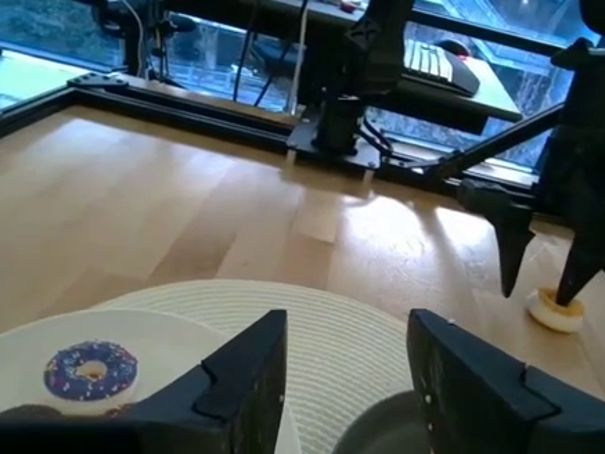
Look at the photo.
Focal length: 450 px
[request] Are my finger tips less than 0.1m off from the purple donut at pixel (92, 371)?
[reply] No.
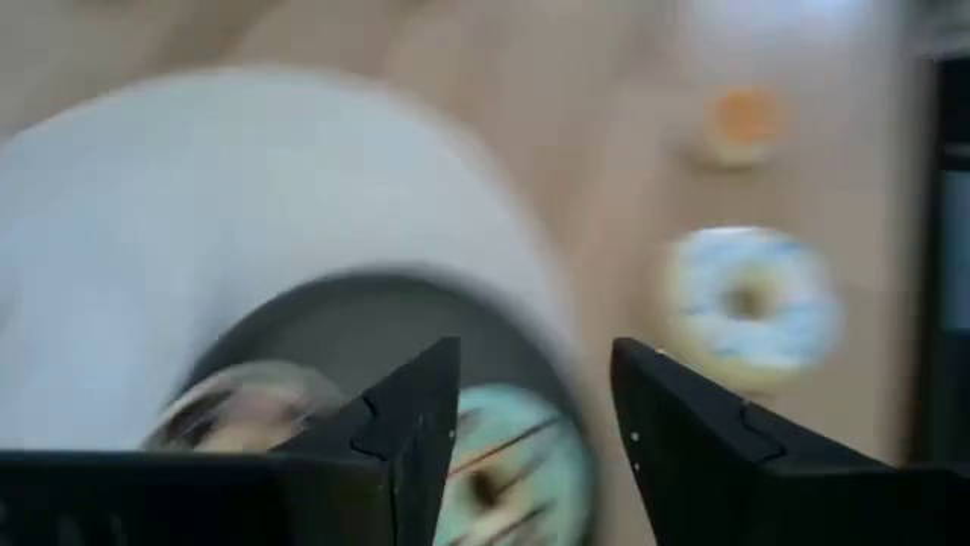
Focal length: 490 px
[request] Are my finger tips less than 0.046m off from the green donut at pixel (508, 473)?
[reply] No.
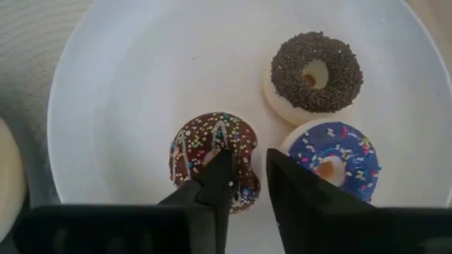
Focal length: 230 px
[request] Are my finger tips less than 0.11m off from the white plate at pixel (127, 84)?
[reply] Yes.
